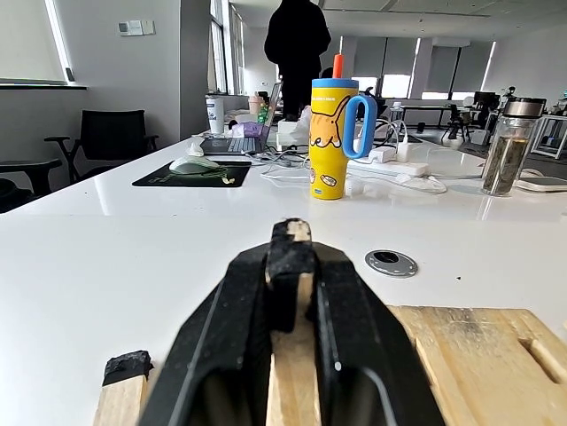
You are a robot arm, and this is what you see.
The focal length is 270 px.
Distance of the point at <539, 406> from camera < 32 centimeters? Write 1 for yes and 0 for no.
1
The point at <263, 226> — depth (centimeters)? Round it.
41 centimeters
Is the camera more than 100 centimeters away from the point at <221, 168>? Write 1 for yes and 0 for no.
0
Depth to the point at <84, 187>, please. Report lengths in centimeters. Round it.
58 centimeters
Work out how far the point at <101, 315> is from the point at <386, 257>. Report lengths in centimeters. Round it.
30 centimeters
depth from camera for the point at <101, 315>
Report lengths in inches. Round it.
9 inches
